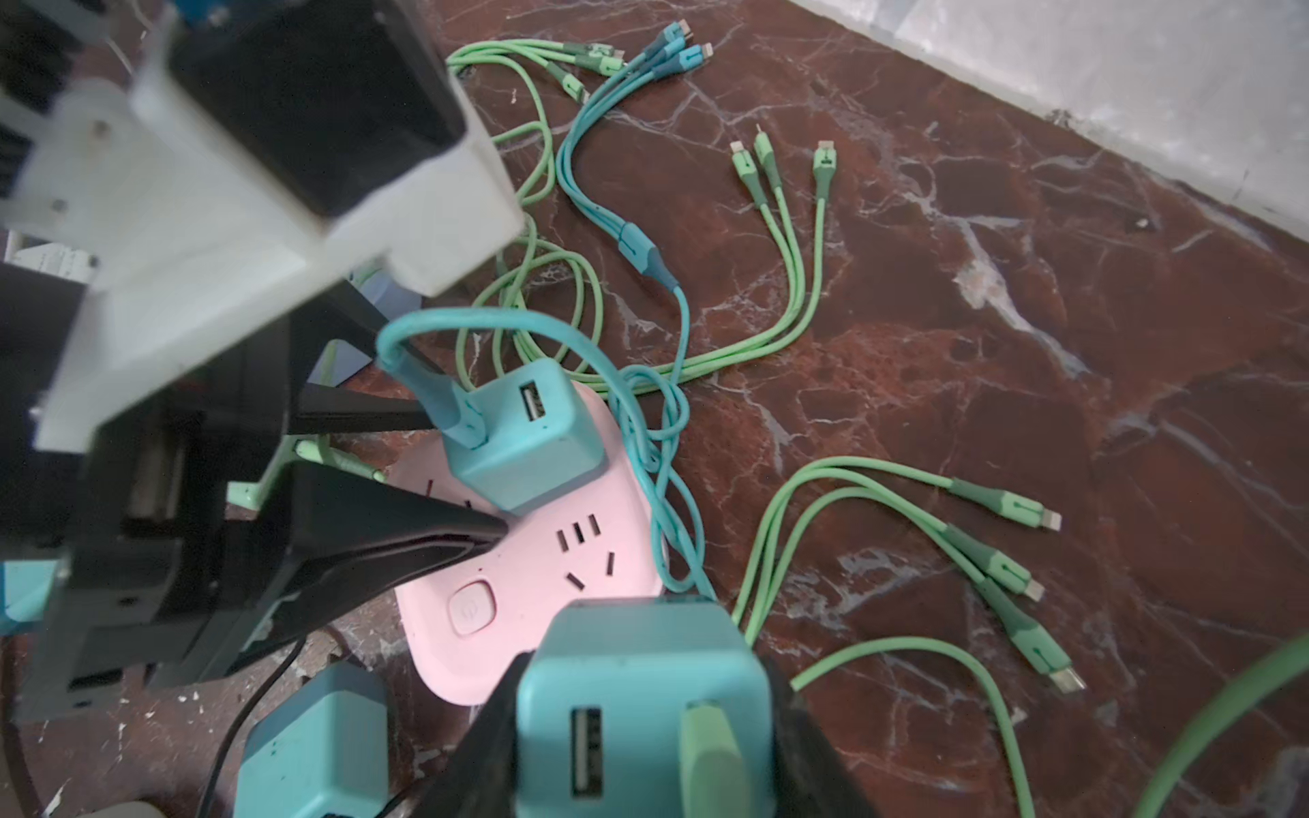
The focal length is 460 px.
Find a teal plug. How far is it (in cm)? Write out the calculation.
Location: (538, 455)
Edge pixels: (455, 476), (585, 407)
Size in pixels = √((585 - 455)² + (476 - 407)²) = 147 px
True size ≈ 4.1 cm
Distance from the camera = focal length × true size / size in pixels = 460 × 4.1 / 147 = 12.8 cm
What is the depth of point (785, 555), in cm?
18.4
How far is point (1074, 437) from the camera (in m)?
0.19
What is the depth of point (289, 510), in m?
0.10
